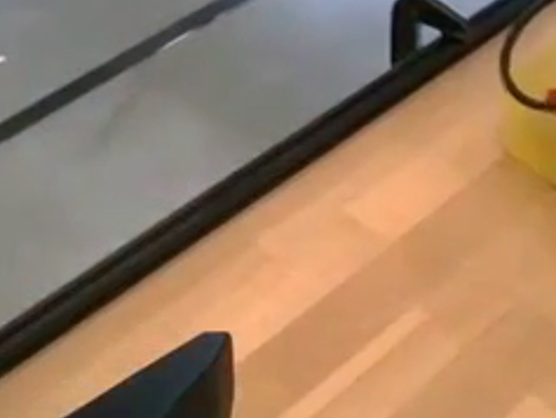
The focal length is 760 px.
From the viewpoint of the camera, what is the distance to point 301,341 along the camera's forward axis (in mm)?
494

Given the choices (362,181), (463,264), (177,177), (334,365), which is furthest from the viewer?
(177,177)

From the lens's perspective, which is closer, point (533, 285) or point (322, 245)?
point (533, 285)

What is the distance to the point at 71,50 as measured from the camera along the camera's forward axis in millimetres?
2124

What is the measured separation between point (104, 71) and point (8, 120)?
277 mm

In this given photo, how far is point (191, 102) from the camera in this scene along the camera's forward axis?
1.933 meters

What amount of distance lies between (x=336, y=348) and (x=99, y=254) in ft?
4.018

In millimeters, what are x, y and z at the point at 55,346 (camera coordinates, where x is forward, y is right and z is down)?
(513, -148, 92)

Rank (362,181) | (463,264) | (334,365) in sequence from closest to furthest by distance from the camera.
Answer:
(334,365)
(463,264)
(362,181)

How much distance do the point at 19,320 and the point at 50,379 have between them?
1.72 inches

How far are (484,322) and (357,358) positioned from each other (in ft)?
0.283

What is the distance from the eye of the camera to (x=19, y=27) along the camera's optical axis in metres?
2.222

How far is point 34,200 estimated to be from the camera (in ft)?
5.815

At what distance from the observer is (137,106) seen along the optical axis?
76.70 inches

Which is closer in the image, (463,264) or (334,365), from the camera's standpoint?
(334,365)

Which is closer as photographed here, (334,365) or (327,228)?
(334,365)

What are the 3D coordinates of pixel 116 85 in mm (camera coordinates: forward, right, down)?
(2006, -415, -317)

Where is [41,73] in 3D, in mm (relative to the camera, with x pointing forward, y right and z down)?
(2076, -627, -357)

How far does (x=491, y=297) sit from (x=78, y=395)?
27.6 cm

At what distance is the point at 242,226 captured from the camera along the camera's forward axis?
56.2 cm

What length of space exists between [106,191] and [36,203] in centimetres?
16.1

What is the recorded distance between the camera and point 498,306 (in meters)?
0.493

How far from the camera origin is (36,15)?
2.249 m
